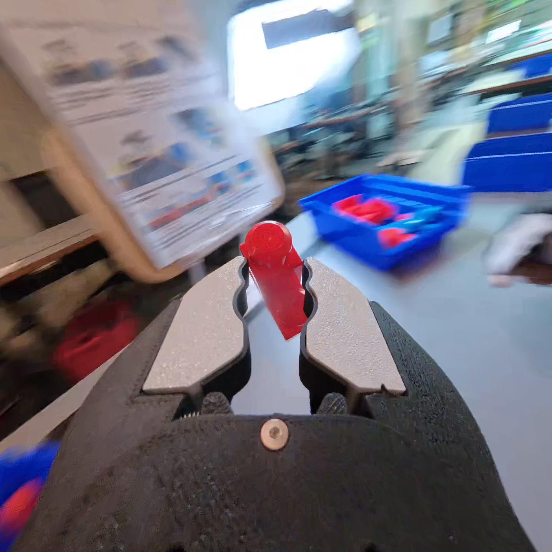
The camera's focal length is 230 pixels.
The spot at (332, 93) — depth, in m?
4.083 m

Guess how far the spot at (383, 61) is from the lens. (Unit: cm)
459.6 cm

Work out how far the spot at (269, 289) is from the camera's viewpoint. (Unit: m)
0.144 m

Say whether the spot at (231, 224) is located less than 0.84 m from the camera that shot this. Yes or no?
yes

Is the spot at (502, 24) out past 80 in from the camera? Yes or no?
yes

